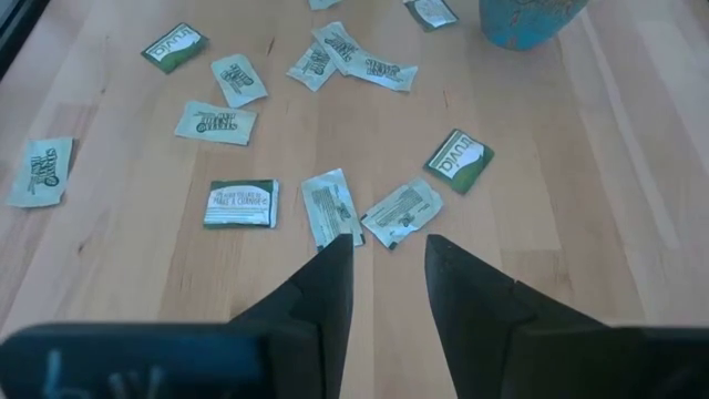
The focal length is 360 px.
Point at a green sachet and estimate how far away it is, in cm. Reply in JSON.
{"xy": [40, 181], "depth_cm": 27.1}
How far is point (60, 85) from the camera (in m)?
0.32
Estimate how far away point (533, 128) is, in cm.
31.6
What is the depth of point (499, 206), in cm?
28.0
